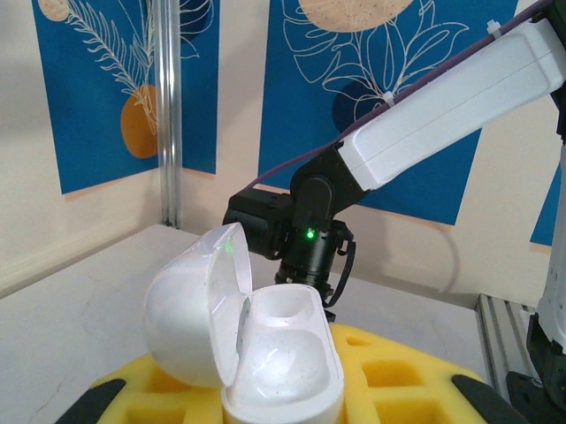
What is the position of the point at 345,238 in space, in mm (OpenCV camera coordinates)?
(66, 31, 371)

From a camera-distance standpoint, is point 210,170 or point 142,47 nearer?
point 142,47

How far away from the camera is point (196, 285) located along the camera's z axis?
0.208 feet

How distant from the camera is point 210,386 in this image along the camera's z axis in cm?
6.3

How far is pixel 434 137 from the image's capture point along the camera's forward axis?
0.977 feet

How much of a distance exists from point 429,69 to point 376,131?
1.227 feet

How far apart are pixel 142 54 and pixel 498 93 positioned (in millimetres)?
694

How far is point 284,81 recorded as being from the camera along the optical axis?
0.701 meters

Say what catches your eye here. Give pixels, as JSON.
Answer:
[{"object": "white case", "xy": [266, 349]}]

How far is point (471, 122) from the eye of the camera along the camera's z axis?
0.285 m

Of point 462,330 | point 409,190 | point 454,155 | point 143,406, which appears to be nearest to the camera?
point 143,406

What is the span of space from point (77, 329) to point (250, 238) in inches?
12.41

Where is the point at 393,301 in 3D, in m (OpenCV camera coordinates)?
(0.196, 0.165, 0.623)

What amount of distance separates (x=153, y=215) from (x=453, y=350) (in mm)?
705

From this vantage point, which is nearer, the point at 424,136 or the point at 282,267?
the point at 424,136

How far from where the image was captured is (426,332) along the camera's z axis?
55.0 cm

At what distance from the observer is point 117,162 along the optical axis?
726 mm

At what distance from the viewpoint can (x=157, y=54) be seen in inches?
29.82
